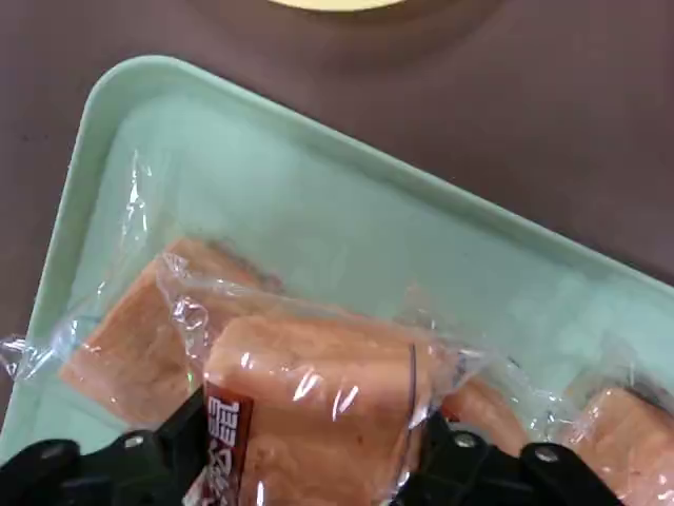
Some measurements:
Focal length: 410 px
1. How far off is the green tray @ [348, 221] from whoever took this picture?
0.195 m
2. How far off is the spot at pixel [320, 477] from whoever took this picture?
0.119 m
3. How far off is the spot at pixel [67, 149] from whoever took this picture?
0.188 m
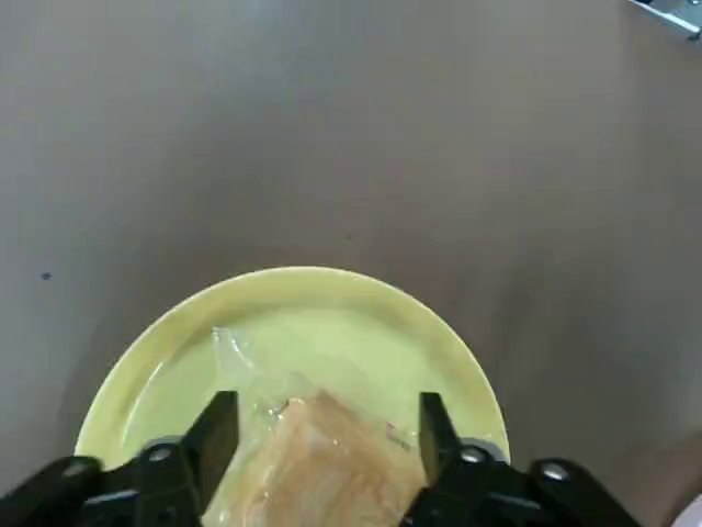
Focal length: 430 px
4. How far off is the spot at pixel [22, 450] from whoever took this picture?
0.182 m
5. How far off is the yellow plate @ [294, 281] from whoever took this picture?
0.192 m
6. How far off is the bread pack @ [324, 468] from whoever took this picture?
0.186 m
